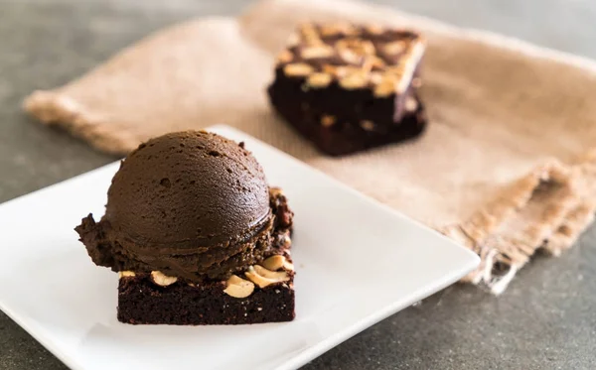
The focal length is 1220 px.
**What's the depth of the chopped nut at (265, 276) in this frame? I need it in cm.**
41.8

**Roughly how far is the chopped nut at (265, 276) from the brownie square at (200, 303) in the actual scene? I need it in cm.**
2.4

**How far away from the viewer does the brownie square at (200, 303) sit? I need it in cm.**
41.3

